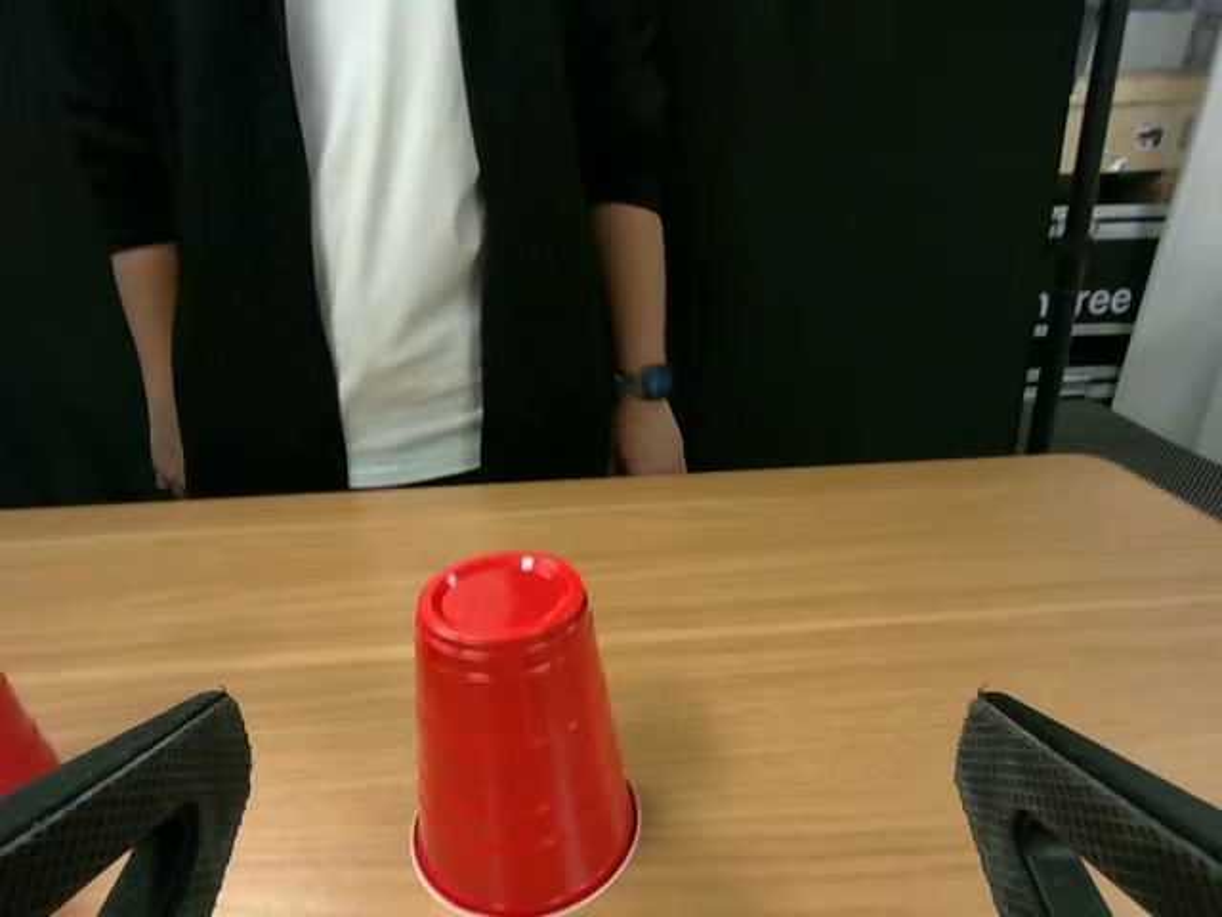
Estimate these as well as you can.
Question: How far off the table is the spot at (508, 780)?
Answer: 6.1 cm.

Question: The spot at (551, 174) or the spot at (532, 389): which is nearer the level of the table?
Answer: The spot at (532, 389).

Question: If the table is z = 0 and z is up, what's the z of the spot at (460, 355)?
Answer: 10.2 cm.

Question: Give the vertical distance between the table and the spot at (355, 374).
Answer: 9.5 cm.

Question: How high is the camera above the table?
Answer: 26.2 cm.

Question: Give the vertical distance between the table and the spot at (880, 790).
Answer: 0.0 cm.

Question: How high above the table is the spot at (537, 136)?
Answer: 28.3 cm.

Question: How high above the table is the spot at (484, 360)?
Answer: 9.7 cm.

